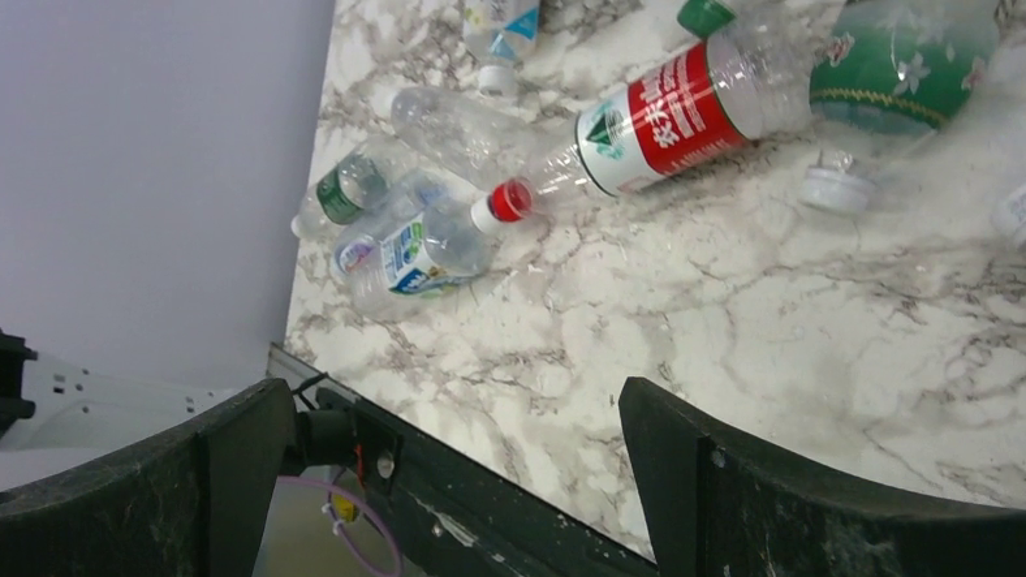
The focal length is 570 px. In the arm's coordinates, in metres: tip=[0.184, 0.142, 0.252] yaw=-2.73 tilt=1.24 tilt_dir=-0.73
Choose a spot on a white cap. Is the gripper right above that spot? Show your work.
White cap: pixel (836, 192)
Where the gripper would land: (809, 392)
Gap right in the image ≈ 0.038 m
Gap up in the image ≈ 0.092 m
Image right, in the arm's axes = (cos(yaw), sin(yaw)) = (cos(-2.73), sin(-2.73)) = (-0.916, -0.400)
Image up, in the arm's axes = (-sin(yaw), cos(yaw)) = (0.400, -0.916)
Move = gap right * image right + gap up * image up = 0.038 * (-0.916, -0.400) + 0.092 * (0.400, -0.916) = (0.002, -0.099) m
Goal = tip + move = (0.184, 0.142) + (0.002, -0.099) = (0.186, 0.043) m
Length of the move = sqrt(0.002^2 + (-0.099)^2) = 0.099 m
Lined up (within 0.02 m)? 0.099 >= 0.02, so no
